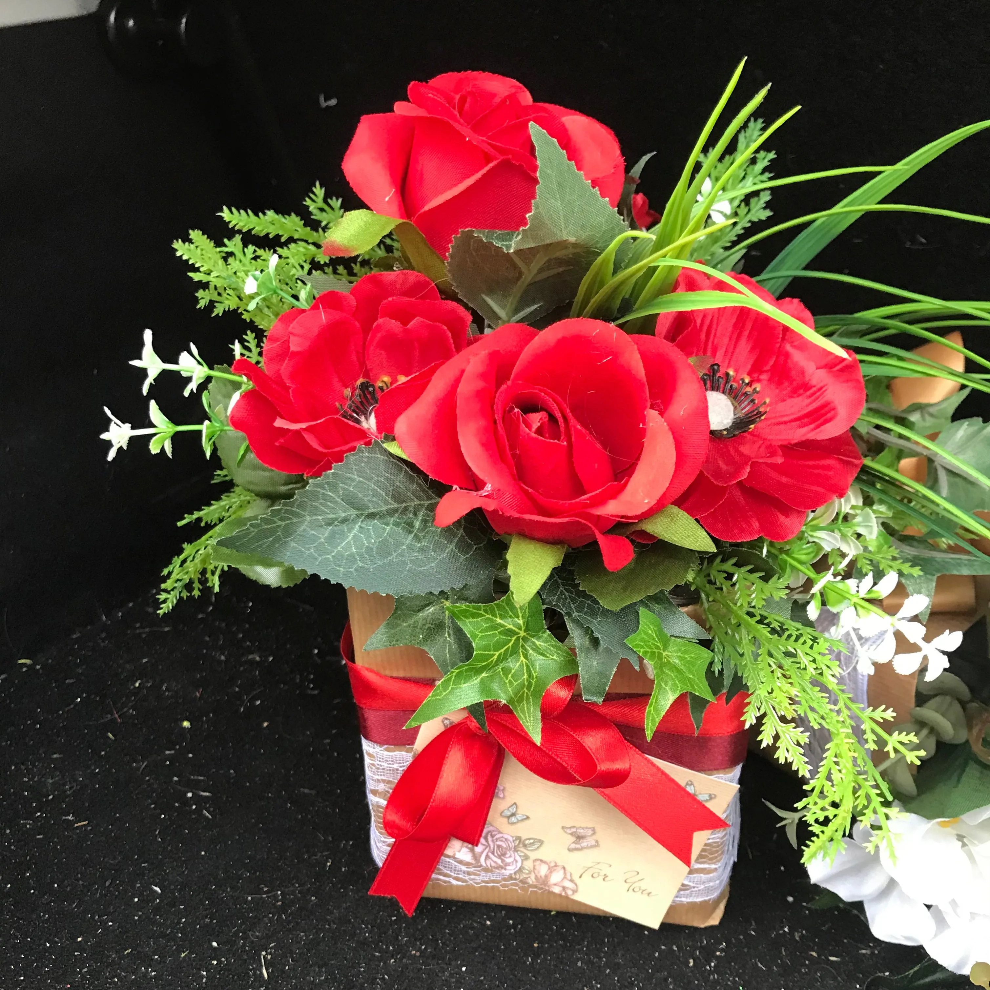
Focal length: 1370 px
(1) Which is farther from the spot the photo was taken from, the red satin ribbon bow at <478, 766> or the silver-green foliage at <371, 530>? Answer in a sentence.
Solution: Of the two, the red satin ribbon bow at <478, 766> and the silver-green foliage at <371, 530>, the farther is the red satin ribbon bow.
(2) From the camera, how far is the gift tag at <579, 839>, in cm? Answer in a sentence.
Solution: From the lens, the gift tag at <579, 839> is about 47.8 centimeters away.
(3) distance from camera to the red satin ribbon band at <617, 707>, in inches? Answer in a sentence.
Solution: The camera is separated from the red satin ribbon band at <617, 707> by 17.5 inches.
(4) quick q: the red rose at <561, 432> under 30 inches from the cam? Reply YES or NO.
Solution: YES
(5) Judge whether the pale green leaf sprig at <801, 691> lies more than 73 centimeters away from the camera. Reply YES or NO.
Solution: NO
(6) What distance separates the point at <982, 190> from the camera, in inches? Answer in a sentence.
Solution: The point at <982, 190> has a depth from the camera of 21.0 inches.
